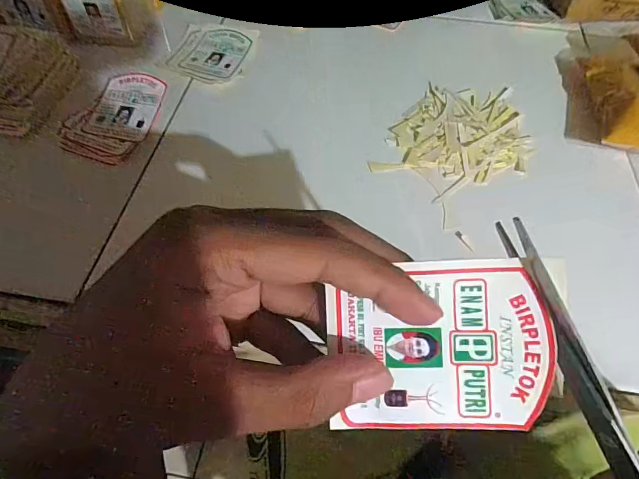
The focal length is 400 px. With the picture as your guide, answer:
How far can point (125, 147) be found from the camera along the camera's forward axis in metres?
0.319

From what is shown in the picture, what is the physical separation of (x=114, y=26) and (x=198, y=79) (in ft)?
0.314

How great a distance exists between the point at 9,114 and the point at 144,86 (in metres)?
0.105

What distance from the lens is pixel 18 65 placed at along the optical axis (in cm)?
33.6

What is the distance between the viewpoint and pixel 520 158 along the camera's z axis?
1.112 feet

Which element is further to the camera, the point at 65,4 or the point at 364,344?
the point at 65,4

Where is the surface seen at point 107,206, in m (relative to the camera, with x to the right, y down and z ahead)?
(-0.155, -0.024, 0.295)

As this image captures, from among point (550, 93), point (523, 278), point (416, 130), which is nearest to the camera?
point (523, 278)

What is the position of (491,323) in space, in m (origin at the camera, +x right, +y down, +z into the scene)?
(0.059, 0.029, 0.139)

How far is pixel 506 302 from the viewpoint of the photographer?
5.41 inches

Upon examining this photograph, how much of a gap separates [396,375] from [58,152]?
0.309 metres

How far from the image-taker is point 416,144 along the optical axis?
0.344m

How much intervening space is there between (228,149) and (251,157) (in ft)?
0.070

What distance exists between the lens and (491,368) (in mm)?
139

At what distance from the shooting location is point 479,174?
0.331 meters

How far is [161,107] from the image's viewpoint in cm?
34.3

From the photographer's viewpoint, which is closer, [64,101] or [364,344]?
[364,344]

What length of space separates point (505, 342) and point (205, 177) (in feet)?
0.820

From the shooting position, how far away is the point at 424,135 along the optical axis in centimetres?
34.8

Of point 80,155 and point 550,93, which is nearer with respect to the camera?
point 80,155

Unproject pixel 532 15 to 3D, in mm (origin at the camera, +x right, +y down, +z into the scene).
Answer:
(239, -251, 452)

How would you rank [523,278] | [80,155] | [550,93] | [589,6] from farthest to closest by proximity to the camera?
[589,6]
[550,93]
[80,155]
[523,278]

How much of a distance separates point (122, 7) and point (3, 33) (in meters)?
0.100
